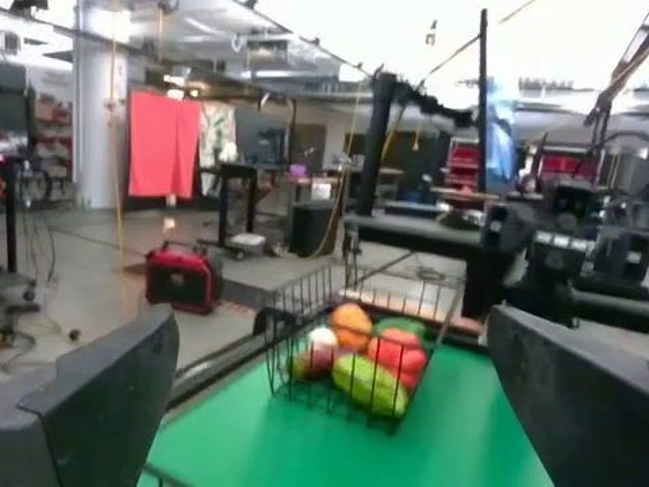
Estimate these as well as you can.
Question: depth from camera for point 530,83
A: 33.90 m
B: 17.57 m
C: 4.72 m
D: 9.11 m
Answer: C

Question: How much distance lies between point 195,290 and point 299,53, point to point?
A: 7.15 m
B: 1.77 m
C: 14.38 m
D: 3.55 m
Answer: D

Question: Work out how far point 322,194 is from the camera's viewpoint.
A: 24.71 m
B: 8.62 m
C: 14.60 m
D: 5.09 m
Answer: D

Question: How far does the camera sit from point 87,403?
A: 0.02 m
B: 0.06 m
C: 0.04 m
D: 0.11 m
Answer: B

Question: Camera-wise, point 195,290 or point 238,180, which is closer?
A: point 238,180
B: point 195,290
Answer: B

